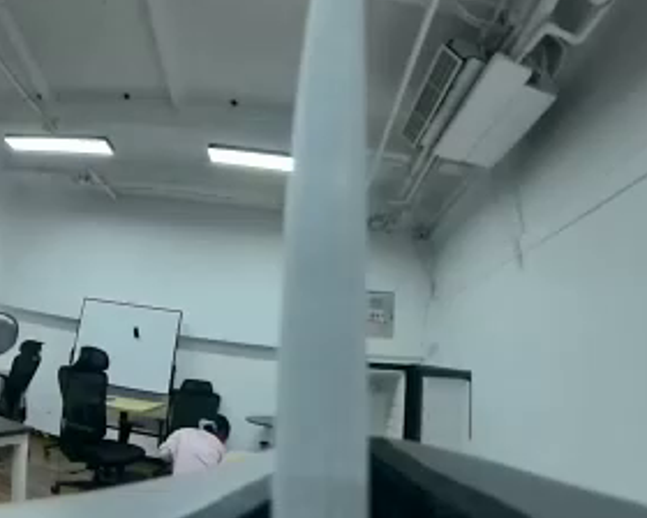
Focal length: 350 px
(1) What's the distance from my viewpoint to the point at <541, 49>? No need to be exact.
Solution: 6 feet
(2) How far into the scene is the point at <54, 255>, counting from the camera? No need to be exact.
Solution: 12 feet
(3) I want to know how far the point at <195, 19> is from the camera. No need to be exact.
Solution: 7 feet
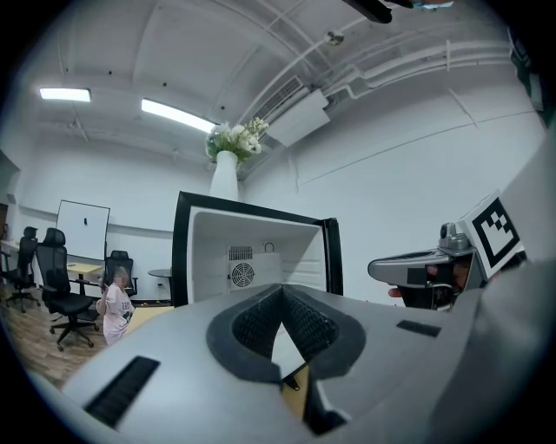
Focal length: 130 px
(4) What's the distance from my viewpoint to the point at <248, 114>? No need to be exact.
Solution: 6 feet
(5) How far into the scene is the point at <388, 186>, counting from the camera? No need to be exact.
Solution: 4 feet
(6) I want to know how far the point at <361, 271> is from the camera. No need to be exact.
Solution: 4 feet
